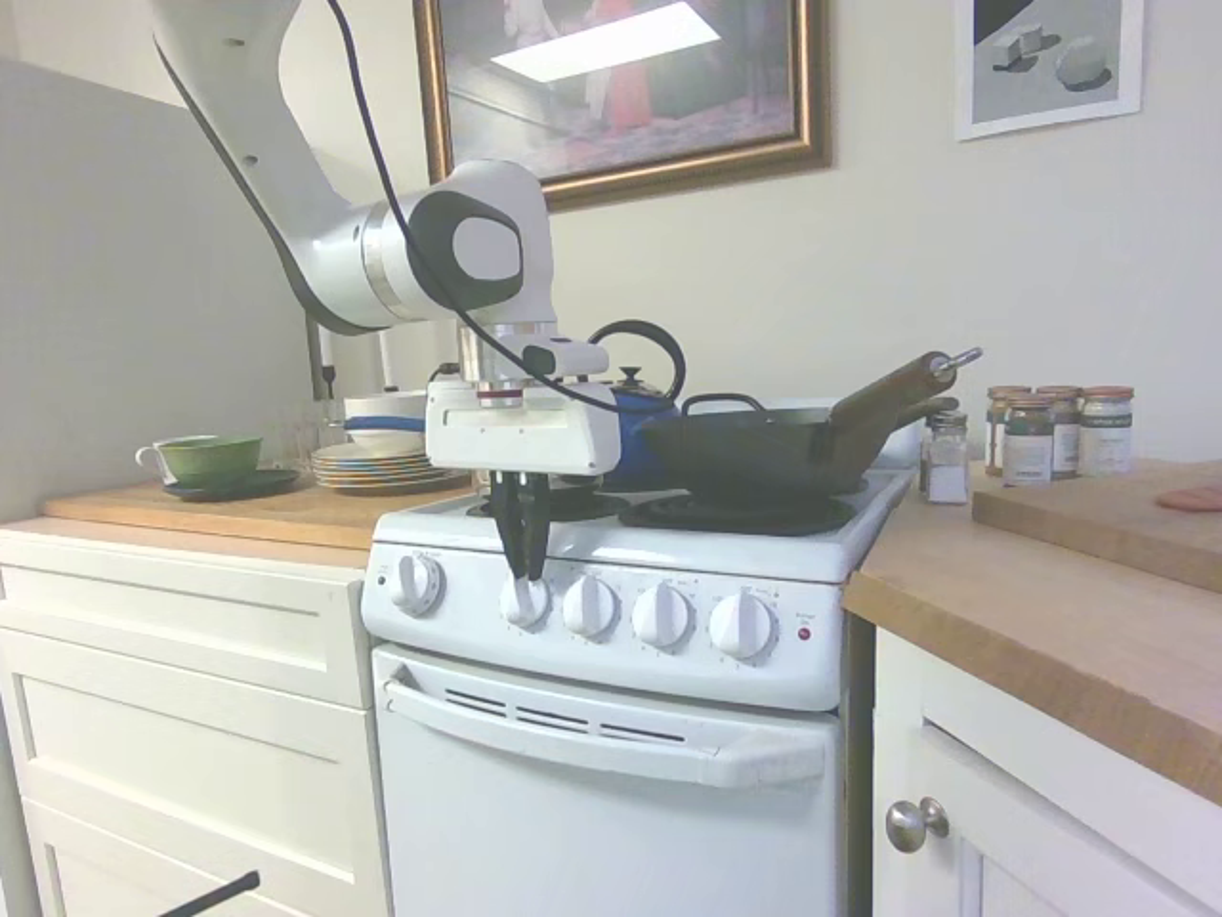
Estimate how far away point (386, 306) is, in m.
0.56
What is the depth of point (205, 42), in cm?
45.0
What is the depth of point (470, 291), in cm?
54.5
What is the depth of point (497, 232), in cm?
55.8
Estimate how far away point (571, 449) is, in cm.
60.7
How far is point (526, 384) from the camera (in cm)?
61.2
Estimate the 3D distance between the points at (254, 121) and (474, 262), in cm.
17.6
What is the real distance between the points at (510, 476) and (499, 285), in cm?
17.5
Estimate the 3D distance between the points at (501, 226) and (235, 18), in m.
0.20
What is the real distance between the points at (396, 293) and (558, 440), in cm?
16.8
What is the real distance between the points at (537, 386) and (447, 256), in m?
0.13
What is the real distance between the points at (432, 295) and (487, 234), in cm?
6.3
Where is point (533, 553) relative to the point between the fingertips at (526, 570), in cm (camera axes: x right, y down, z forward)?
0.8, -1.7, -1.2
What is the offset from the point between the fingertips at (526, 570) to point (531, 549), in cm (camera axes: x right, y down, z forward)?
0.7, -2.1, -1.5
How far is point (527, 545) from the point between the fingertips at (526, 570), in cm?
3.2
